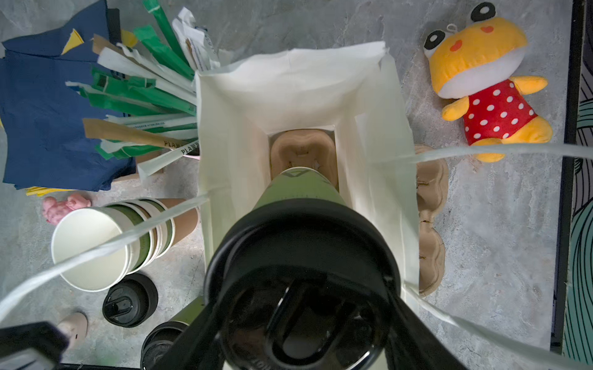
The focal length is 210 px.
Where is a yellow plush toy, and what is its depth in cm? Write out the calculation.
Location: (474, 57)
Edges: (471, 24), (508, 143)
Size in the image = √((508 - 471)² + (143 - 24)²) = 125 px
True size ≈ 17.2 cm
Distance from the camera = focal length × true size / size in the image = 210 × 17.2 / 125 = 28.9 cm
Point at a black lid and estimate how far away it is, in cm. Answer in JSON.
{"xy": [130, 301], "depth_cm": 38.2}
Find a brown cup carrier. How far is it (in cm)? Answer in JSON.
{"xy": [431, 171], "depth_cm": 32.3}
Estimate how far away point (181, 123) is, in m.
0.24
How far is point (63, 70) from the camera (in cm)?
34.0
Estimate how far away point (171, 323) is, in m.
0.30
